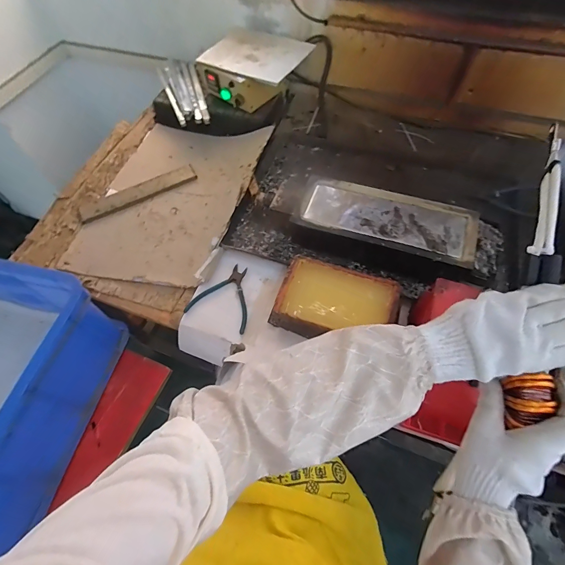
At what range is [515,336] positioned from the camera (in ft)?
0.991

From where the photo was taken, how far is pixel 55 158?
4.055ft

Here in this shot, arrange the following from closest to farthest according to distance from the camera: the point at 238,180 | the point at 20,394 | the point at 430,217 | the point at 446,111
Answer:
the point at 20,394, the point at 430,217, the point at 238,180, the point at 446,111

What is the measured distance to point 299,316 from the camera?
569 mm

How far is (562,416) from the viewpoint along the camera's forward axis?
1.037ft

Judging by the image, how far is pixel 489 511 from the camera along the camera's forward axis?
31.4 centimetres

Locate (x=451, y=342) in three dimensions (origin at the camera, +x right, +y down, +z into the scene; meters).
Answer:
(0.165, 0.059, 0.323)

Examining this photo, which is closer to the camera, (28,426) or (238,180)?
(28,426)

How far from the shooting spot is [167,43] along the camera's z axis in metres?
1.007

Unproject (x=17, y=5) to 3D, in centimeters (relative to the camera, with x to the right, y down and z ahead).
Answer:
(-81.1, -84.7, 100.6)

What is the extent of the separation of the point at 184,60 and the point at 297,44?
1.273 feet

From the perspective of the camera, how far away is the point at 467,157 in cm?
83.9

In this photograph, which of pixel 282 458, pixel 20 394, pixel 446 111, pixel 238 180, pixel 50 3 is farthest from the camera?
pixel 50 3

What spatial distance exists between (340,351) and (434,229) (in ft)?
1.358

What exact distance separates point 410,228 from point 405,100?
52.4cm

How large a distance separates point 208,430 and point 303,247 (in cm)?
49.6

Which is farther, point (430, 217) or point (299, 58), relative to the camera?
point (299, 58)

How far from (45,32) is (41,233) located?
0.803 meters

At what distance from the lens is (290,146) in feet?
2.868

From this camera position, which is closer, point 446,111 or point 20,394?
point 20,394

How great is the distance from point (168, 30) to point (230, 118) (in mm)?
377

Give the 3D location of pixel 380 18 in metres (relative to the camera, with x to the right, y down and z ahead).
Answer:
(0.243, -0.654, 0.816)

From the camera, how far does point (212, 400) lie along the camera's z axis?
29.8 centimetres
